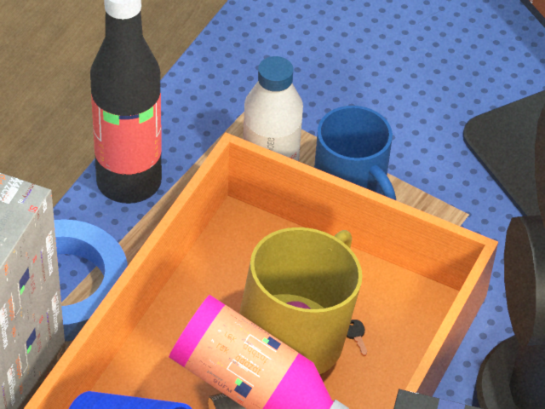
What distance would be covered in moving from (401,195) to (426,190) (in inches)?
0.96

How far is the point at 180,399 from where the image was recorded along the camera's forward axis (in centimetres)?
140.8

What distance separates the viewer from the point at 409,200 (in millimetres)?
1563

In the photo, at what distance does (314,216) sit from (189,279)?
125 mm

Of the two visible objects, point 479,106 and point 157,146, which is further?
point 479,106

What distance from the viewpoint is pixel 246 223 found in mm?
1534

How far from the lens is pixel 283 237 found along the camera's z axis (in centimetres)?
139.8

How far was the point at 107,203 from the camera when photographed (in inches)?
60.92

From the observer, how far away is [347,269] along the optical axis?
1400 mm

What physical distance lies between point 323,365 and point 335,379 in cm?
3.6

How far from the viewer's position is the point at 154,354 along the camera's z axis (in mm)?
1436

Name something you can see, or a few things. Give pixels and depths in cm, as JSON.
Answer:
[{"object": "key", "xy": [358, 334], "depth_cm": 145.5}, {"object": "mug", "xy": [356, 141], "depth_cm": 155.4}]

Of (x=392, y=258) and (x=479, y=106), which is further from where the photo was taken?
(x=479, y=106)

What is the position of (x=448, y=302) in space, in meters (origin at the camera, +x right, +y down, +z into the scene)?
(0.153, 0.086, 1.485)

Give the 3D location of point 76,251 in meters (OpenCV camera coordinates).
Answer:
(-0.173, 0.042, 1.502)

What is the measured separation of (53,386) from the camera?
1326 millimetres

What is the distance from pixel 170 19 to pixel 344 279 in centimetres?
164.4

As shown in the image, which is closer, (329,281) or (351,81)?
(329,281)
